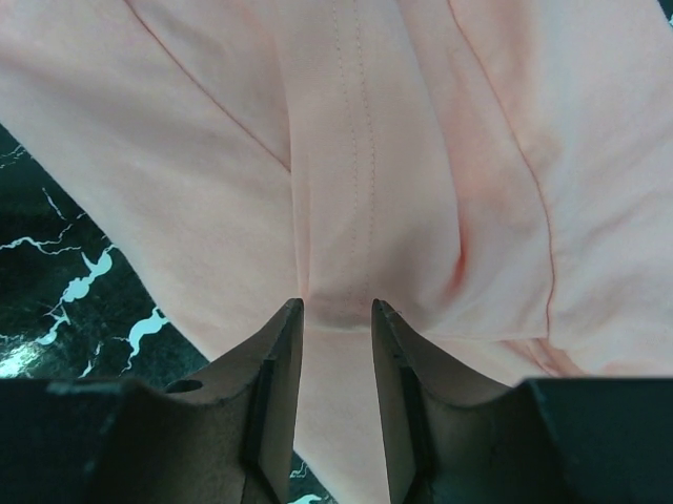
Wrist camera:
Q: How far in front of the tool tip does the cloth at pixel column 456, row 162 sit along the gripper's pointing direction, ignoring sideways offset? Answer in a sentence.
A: The cloth at pixel column 456, row 162 lies ahead of the gripper tips, along the gripper axis, by 5 cm.
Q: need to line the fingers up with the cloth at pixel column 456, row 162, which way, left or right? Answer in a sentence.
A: To reach the cloth at pixel column 456, row 162, the hand has to go right.
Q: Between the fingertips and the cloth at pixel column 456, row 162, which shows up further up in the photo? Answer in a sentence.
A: The cloth at pixel column 456, row 162 is further up in the photo.
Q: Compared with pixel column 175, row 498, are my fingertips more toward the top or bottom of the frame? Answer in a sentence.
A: The fingertips are closer to the top edge than pixel column 175, row 498.
